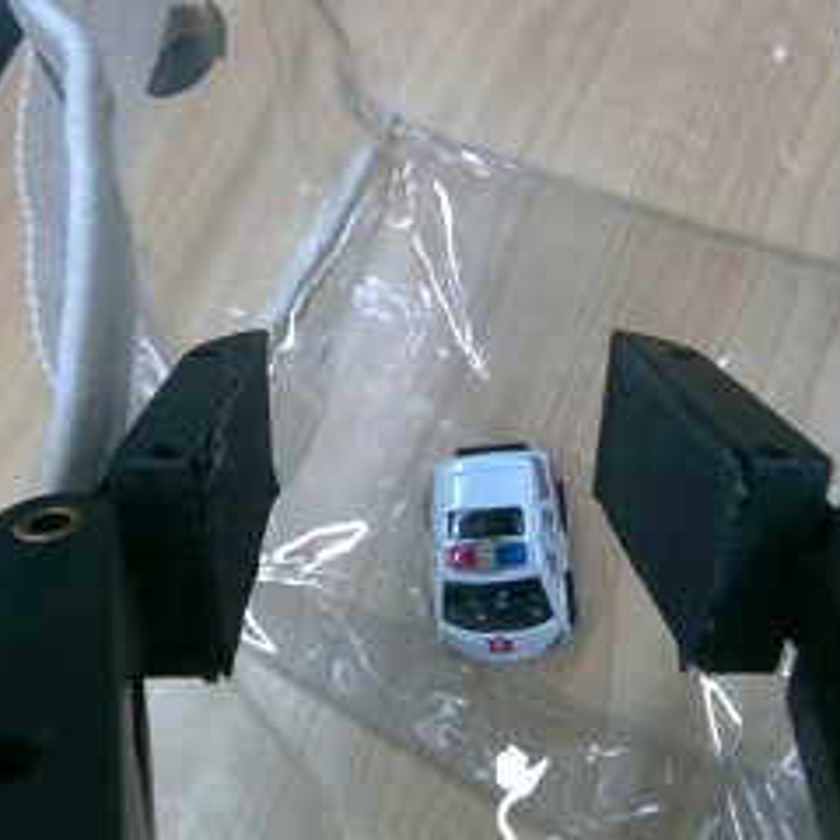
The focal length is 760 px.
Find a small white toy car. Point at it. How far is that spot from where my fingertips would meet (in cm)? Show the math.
Where the fingertips would meet: at (425, 386), depth: about 10.8 cm
Small white toy car: at (498, 498), depth: about 21.0 cm
Ahead = object depth - fingertip depth = 21.0 - 10.8 = 10.2 cm
Right of the fingertips: about 2.5 cm
Down from the fingertips: about 2.6 cm
Straight-line distance = sqrt(ahead^2 + right^2 + down^2) = sqrt(10.2^2 + 2.5^2 + 2.6^2) = 10.8 cm
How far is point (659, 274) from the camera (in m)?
0.25
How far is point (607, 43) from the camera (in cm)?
27.7
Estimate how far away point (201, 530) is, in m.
0.07
